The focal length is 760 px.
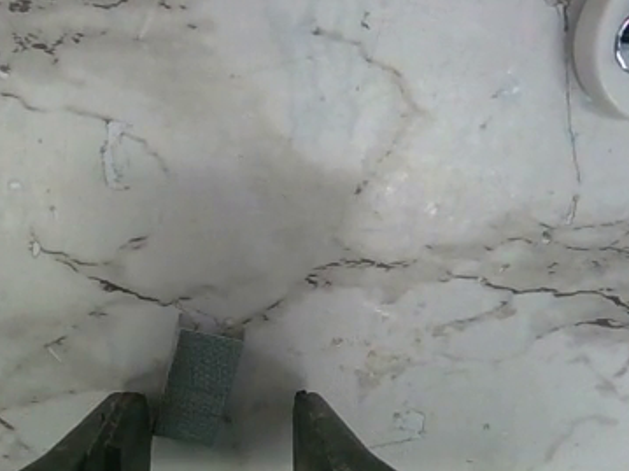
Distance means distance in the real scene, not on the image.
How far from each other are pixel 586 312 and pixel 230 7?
0.286 ft

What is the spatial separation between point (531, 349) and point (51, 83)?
0.10 meters

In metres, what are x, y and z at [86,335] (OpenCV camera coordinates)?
(-0.043, 0.019, 0.140)

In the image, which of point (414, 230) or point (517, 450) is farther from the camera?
point (517, 450)

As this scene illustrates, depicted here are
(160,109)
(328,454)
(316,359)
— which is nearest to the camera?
(328,454)

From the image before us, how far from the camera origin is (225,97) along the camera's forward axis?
127 mm

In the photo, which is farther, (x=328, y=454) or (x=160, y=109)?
(x=160, y=109)

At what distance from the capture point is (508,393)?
0.510 feet

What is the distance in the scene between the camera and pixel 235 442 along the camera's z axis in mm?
153

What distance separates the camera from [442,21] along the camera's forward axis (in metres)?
0.13

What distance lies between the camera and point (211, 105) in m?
0.13

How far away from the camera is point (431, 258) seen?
142 mm

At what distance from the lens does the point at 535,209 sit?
141 millimetres

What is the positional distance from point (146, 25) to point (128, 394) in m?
0.07

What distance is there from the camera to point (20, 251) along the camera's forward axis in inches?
5.22

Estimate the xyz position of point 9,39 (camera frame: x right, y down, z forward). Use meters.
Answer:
(-0.048, -0.031, 0.120)

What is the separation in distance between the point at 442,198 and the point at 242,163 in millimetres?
36

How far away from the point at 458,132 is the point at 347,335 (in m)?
0.04

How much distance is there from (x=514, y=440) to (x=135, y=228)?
90 millimetres

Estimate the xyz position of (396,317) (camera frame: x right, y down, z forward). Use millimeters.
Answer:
(15, 16, 146)

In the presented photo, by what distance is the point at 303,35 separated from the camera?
0.12 meters

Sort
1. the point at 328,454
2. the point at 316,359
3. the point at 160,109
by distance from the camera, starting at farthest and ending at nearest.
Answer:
the point at 316,359, the point at 160,109, the point at 328,454
